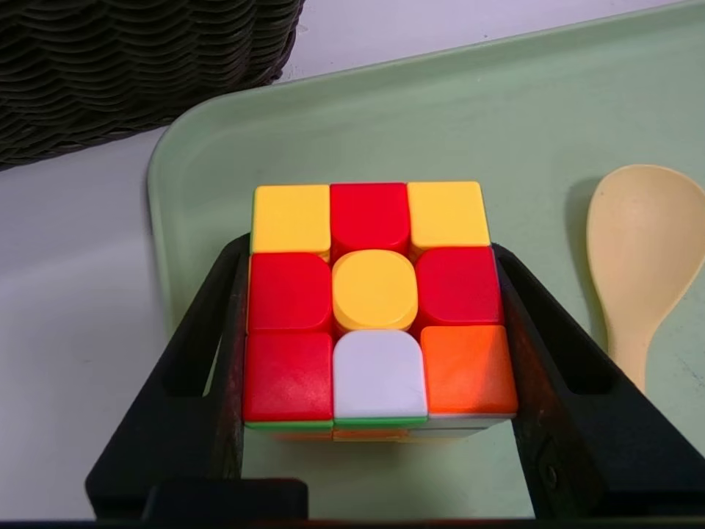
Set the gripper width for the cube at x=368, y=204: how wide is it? 2.0 centimetres
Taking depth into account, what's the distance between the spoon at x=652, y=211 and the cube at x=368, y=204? 11.1 centimetres
